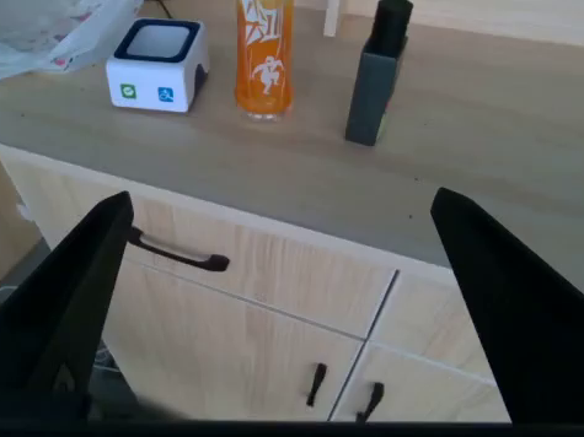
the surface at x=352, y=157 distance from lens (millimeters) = 435
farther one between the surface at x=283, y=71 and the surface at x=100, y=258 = surface at x=283, y=71
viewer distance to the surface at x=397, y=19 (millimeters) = 361
